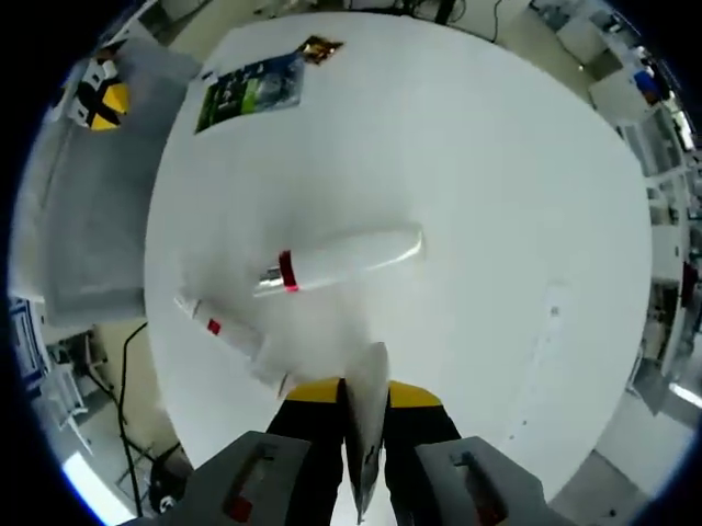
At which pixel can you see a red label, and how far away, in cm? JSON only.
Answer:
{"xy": [214, 327], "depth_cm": 20.1}

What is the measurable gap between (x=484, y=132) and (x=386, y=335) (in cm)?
28.2

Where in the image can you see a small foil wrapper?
(320, 47)

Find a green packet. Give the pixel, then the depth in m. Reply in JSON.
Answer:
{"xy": [251, 90], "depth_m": 0.208}

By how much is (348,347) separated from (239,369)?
0.141 m

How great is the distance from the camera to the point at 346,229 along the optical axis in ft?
0.756

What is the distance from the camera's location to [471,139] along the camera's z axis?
0.756ft

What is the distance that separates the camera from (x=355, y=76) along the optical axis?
0.217m

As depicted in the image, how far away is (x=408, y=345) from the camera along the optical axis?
0.243 m

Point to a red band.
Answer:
[287,271]

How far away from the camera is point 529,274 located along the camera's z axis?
246 millimetres

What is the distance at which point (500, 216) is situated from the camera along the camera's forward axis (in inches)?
9.39

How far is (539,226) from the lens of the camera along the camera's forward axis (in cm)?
24.3

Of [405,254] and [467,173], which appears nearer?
[405,254]

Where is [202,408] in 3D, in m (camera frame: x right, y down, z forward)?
(-0.242, 0.200, 0.239)

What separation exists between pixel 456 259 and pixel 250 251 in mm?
222

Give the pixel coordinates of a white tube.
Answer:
(366, 422)

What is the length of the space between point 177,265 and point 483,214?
1.241ft

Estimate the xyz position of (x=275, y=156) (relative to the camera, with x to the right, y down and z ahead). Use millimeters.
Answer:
(-99, -131, 221)

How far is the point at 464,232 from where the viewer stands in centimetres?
23.7

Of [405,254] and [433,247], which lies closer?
[405,254]
